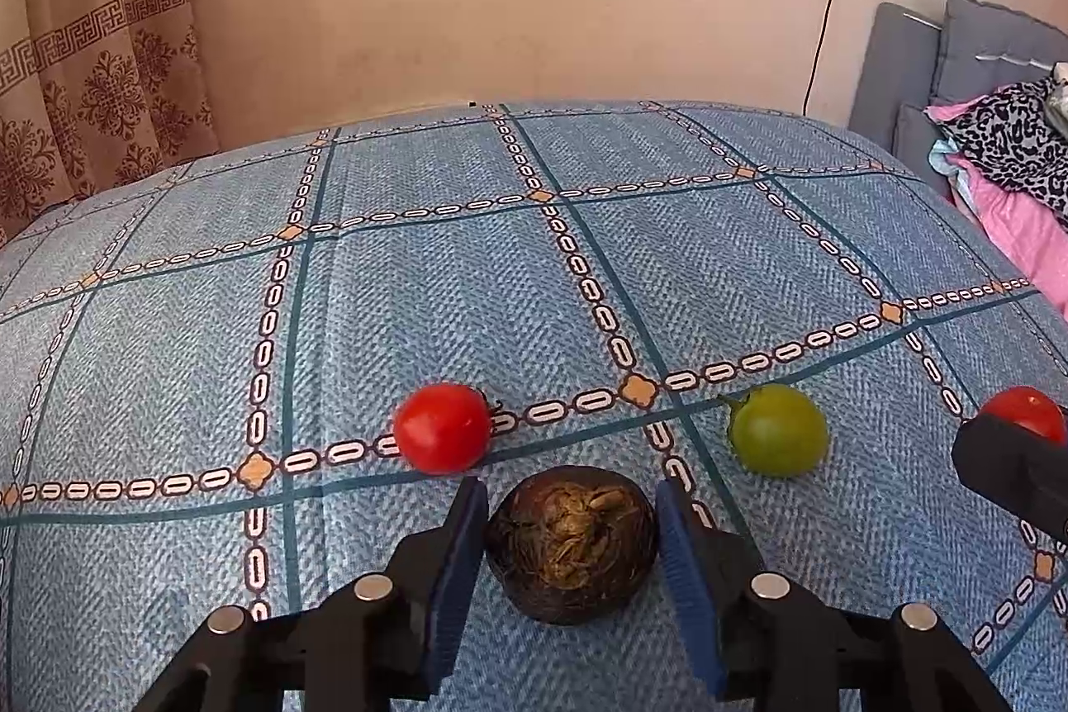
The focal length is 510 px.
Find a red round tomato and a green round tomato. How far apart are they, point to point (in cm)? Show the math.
Red round tomato: at (442, 427), depth ≈ 13.2 cm
Green round tomato: at (778, 429), depth ≈ 13.7 cm
Offset in the image plane ≈ 9.4 cm
Depth offset = 13.7 − 13.2 = 0.5 cm
Distance = √(offset in the image plane² + depth offset²) = √(9.4² + 0.5²) = 9.4 cm
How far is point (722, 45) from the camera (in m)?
1.030
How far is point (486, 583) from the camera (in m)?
0.123
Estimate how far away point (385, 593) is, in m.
0.075
